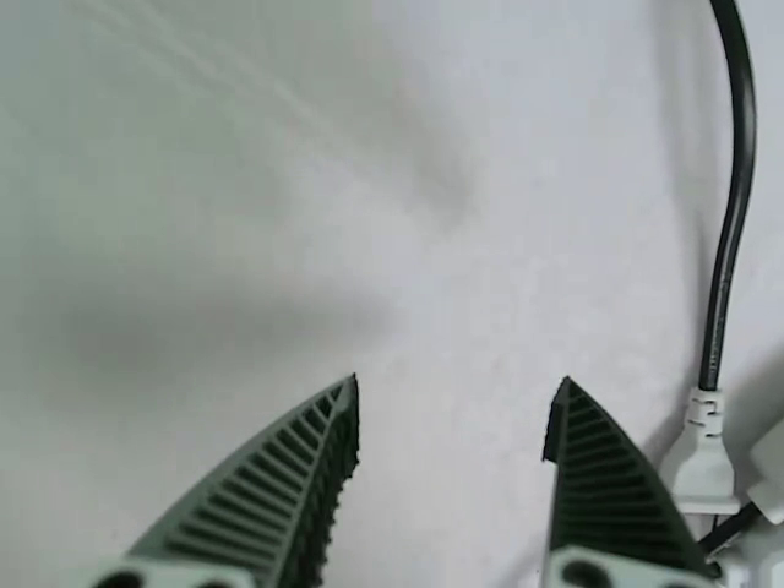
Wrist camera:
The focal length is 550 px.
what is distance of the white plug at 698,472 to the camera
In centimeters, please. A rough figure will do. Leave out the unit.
16
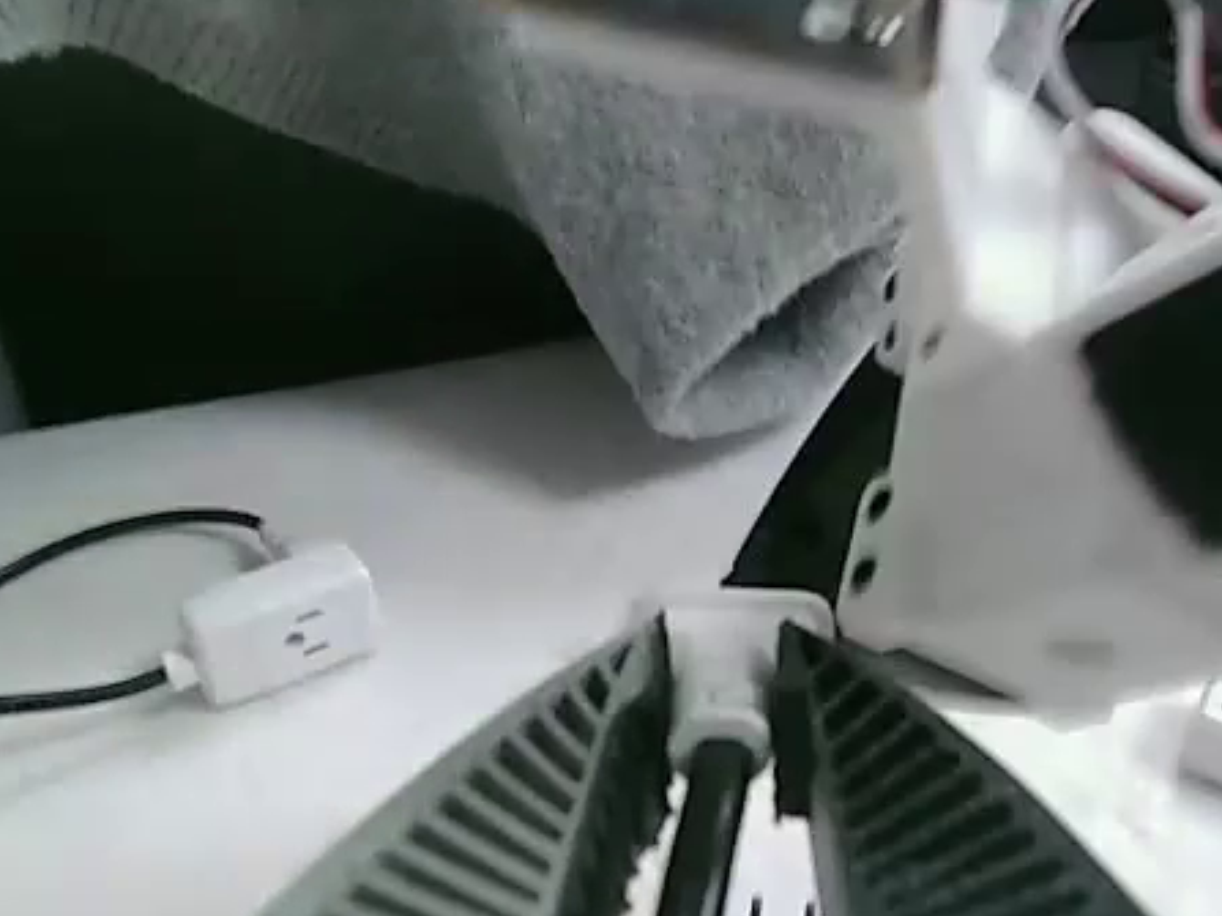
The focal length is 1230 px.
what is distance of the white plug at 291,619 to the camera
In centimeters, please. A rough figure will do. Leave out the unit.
34
